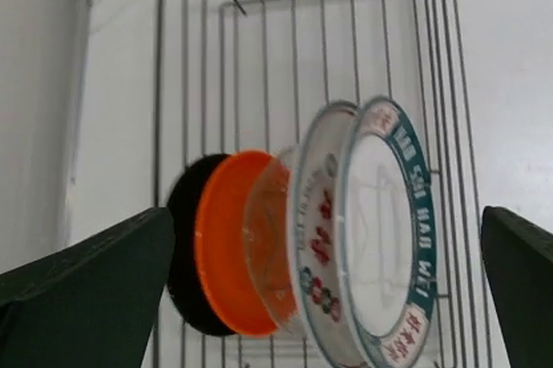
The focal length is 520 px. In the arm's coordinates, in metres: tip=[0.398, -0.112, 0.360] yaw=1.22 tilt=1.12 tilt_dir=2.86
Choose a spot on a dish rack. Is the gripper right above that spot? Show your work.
Dish rack: pixel (313, 8)
Spot straight below the gripper: (395, 259)
Offset right in the image: about -0.076 m
Offset up in the image: about 0.257 m
Image right, in the arm's axes = (cos(yaw), sin(yaw)) = (cos(1.22), sin(1.22)) = (0.344, 0.939)
Image up, in the arm's axes = (-sin(yaw), cos(yaw)) = (-0.939, 0.344)
Move = offset right * image right + offset up * image up = -0.076 * (0.344, 0.939) + 0.257 * (-0.939, 0.344) = (-0.267, 0.017) m
New position = tip + move = (0.398, -0.112) + (-0.267, 0.017) = (0.131, -0.095) m
Distance to move = sqrt((-0.267)^2 + 0.017^2) = 0.268 m
Lined up (within 0.02 m)? 0.268 >= 0.02, so no
